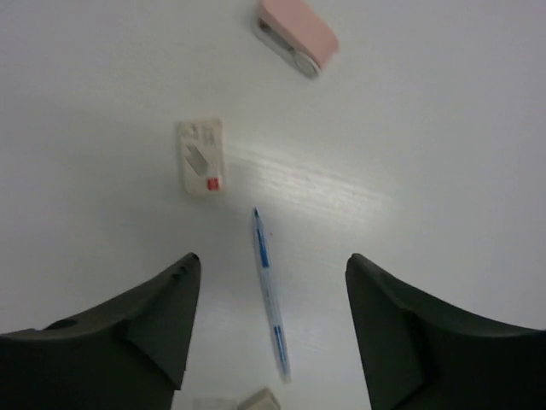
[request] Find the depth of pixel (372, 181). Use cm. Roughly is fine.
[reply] 27 centimetres
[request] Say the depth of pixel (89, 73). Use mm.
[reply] 239 millimetres
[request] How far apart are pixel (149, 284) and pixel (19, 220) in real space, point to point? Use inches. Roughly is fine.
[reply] 8 inches
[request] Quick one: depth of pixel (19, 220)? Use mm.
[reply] 242 millimetres
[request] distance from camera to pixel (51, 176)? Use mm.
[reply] 242 millimetres
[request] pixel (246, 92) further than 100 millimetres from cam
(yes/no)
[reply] yes
